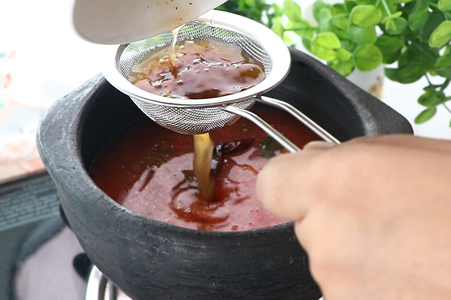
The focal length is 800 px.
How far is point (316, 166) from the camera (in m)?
0.347
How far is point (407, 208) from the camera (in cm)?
33.1
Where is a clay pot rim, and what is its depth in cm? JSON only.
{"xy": [82, 175], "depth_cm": 50.0}
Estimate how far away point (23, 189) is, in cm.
71.1
